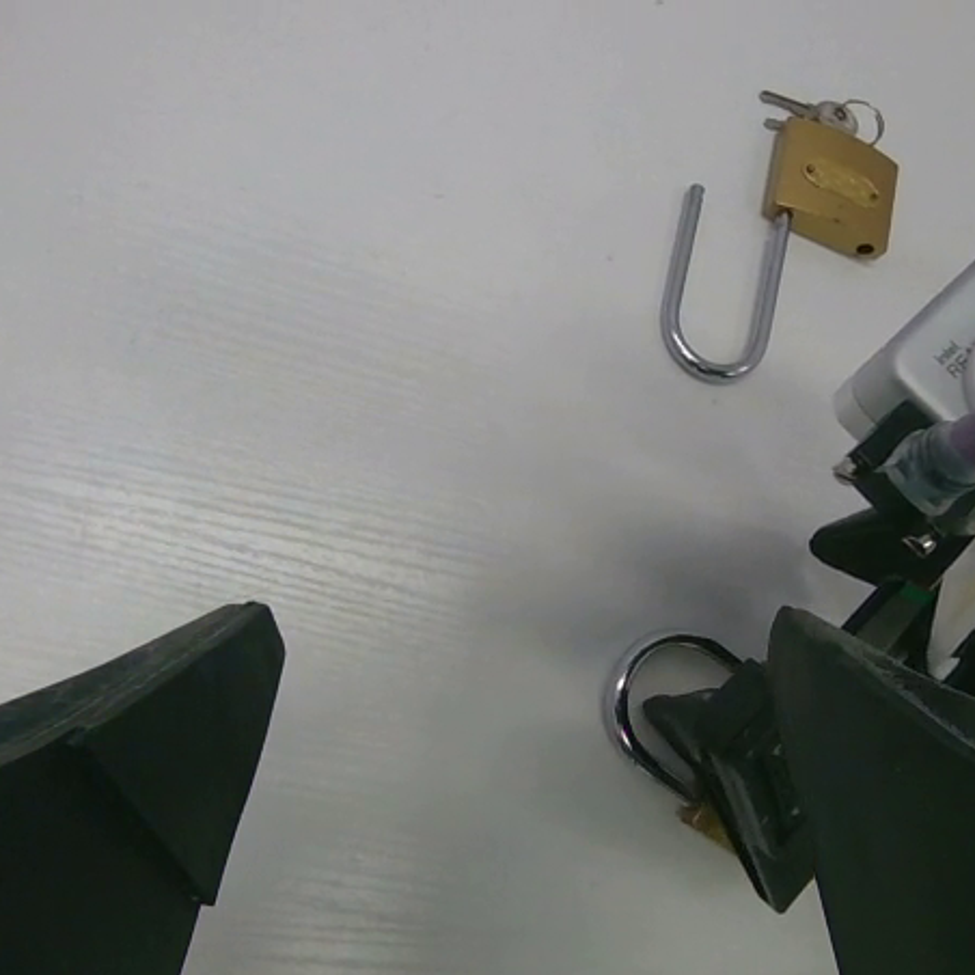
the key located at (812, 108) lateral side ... Right
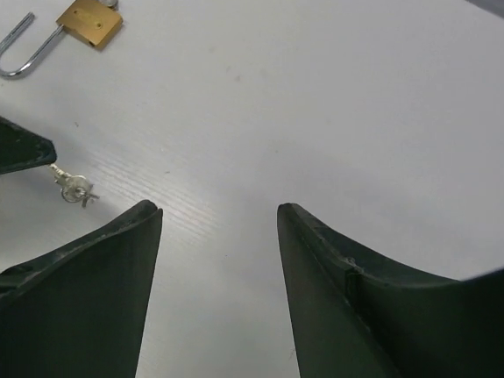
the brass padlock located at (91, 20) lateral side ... Left
